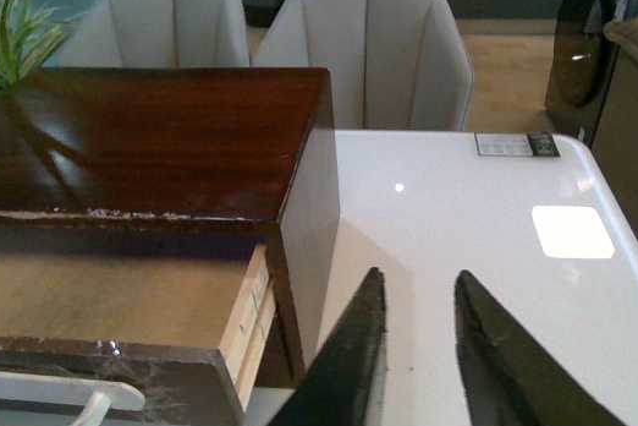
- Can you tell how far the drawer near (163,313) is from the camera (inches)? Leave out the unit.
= 14.5
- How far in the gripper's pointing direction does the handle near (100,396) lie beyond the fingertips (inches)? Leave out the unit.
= 4.0
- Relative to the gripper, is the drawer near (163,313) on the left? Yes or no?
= Yes.
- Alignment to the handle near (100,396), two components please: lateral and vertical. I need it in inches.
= 6.6 to the left / 7.0 down
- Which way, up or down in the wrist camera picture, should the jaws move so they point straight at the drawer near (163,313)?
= down
